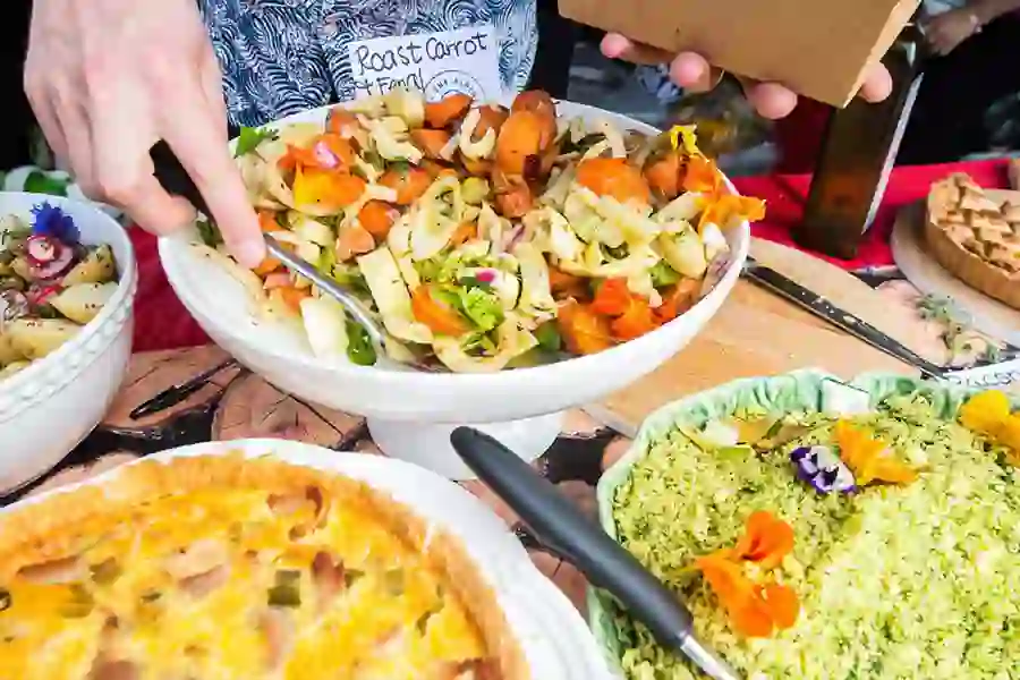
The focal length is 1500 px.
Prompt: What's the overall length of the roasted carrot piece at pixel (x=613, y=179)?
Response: approx. 0.042 m

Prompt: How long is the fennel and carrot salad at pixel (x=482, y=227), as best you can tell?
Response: approx. 0.304 m

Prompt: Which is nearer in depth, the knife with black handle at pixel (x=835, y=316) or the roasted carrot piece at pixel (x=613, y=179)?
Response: the roasted carrot piece

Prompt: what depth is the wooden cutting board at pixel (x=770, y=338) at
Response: approx. 0.947 m

